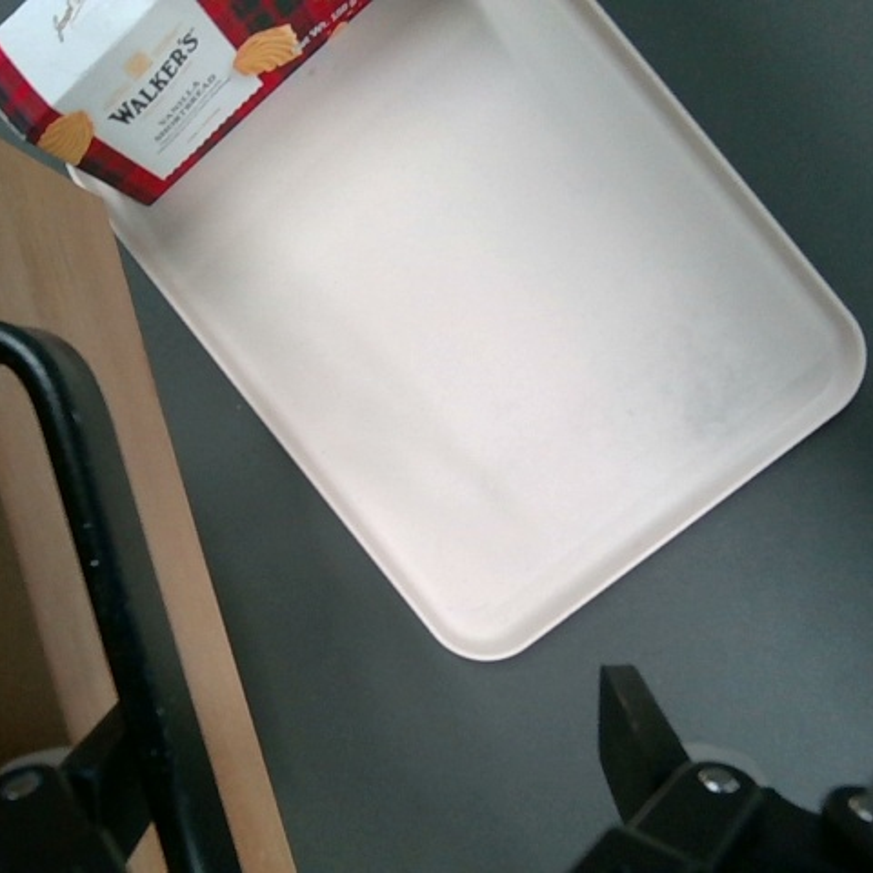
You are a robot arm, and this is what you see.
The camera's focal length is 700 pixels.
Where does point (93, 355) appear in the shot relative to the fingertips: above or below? above
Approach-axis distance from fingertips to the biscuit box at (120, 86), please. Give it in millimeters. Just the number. 170
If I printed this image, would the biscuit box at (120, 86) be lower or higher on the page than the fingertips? higher
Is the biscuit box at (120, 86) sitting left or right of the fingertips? left
